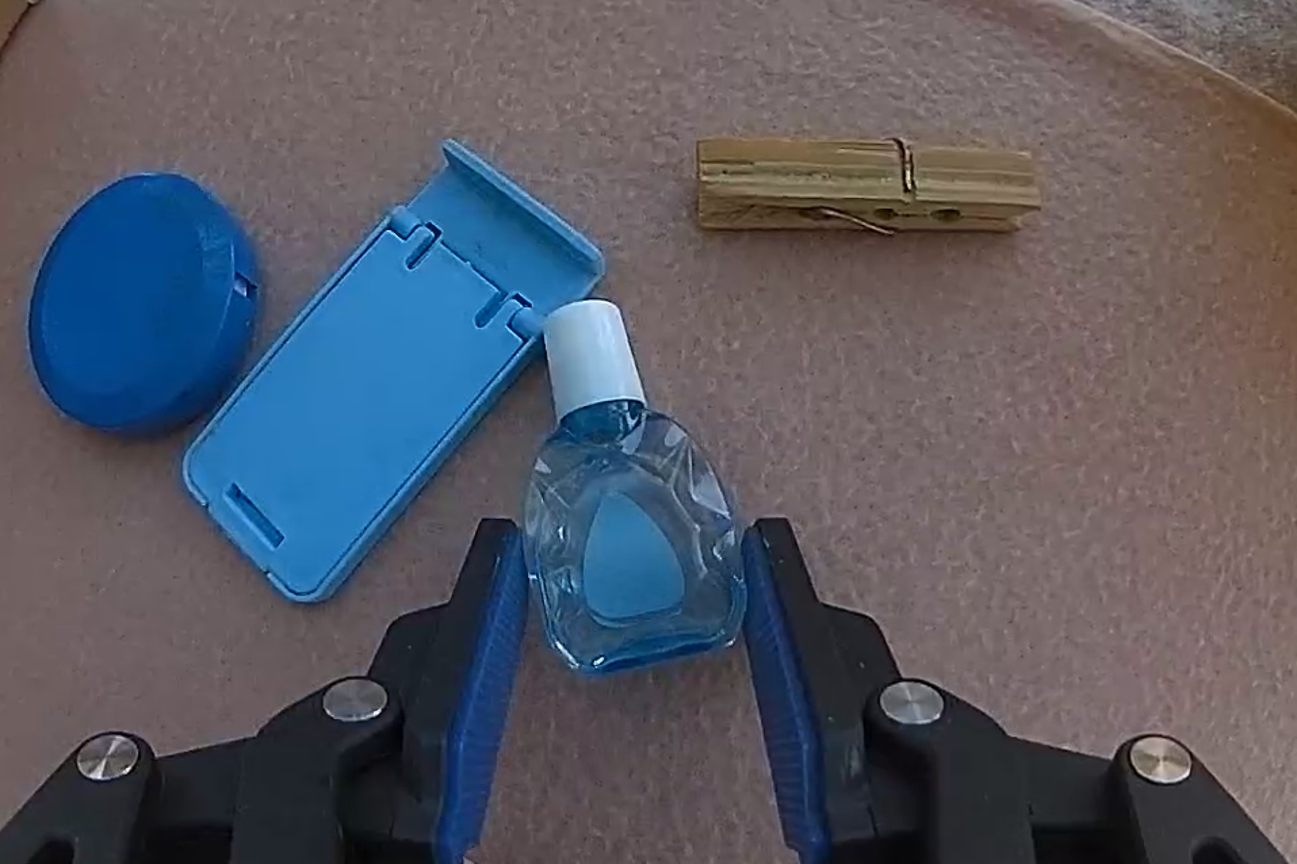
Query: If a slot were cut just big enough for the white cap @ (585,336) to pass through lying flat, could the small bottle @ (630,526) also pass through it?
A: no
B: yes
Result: A
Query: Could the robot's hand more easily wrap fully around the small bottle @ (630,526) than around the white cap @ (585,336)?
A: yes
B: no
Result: B
